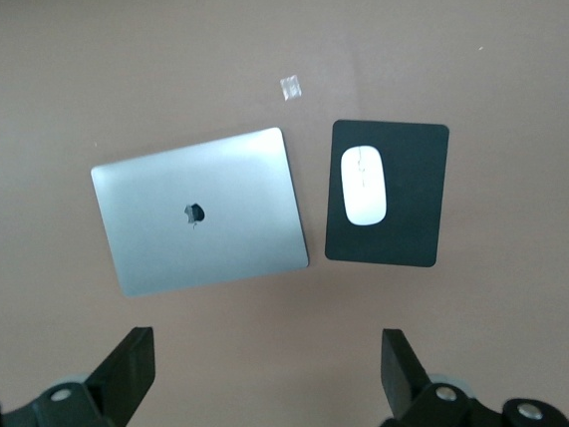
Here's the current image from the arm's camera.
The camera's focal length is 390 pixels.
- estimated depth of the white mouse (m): 0.549
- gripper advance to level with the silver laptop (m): 0.415
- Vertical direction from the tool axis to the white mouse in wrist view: up
